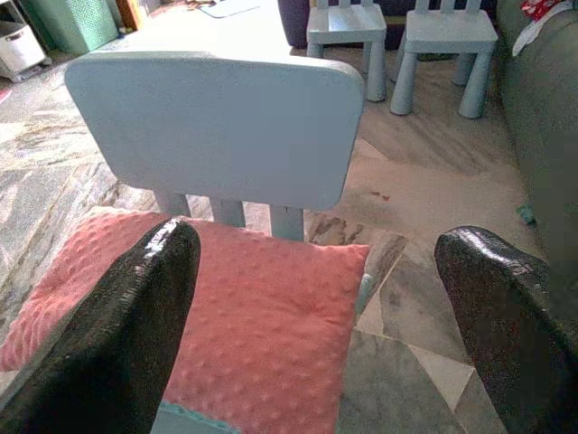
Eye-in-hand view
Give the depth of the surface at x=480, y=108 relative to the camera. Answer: Looks like 135.2 cm.
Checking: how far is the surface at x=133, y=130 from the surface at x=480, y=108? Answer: Roughly 128.9 cm.
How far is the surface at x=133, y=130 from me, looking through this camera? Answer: About 47.0 cm.
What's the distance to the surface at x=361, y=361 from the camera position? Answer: It's 80.2 cm away.
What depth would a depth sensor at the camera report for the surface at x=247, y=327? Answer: The depth is 37.8 cm.
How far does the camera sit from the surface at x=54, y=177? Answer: That's 133.5 cm.
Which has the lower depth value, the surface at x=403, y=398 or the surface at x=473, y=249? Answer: Pretty sure it's the surface at x=473, y=249.
